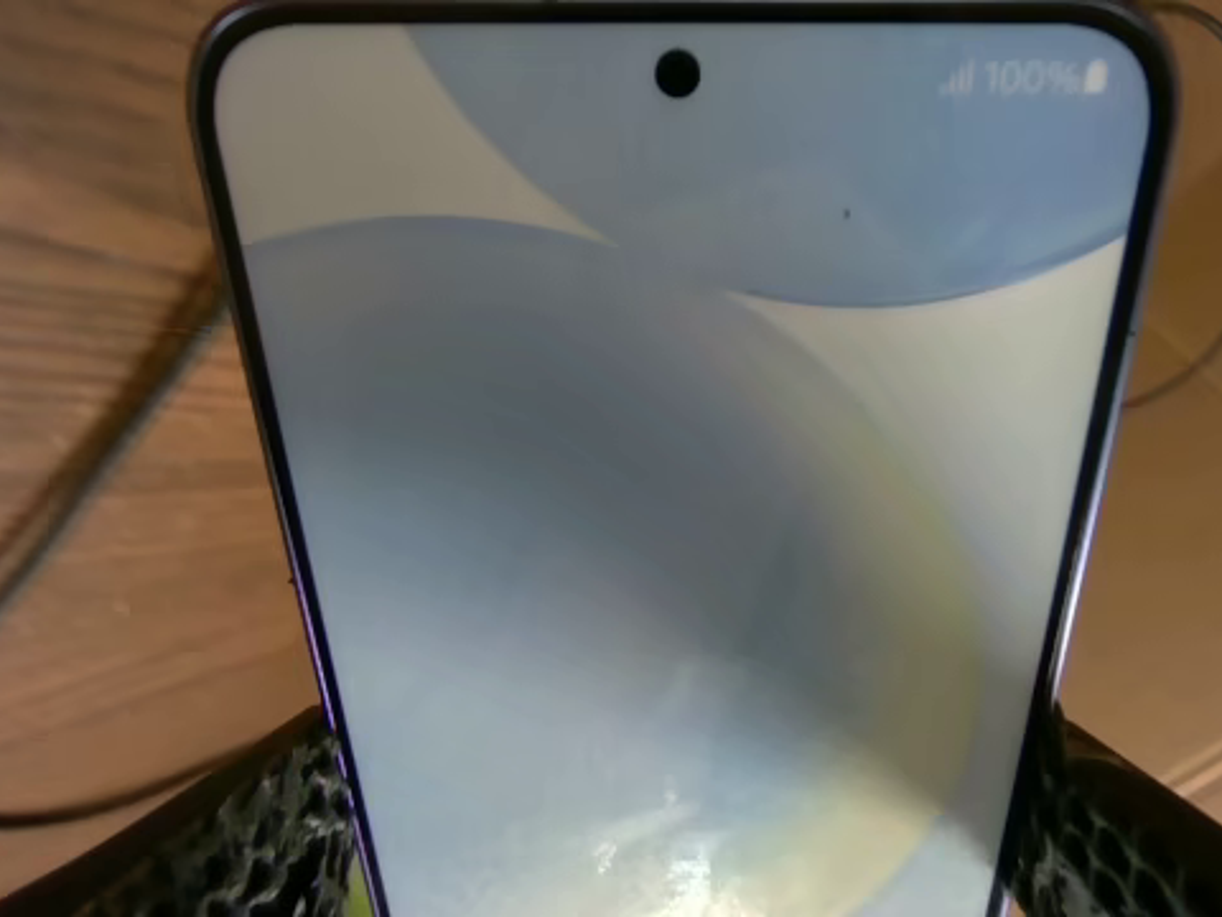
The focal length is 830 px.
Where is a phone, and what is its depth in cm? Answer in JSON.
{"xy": [686, 263], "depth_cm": 6.6}
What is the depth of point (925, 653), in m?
0.080
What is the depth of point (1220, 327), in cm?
80.0
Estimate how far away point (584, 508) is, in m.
0.075
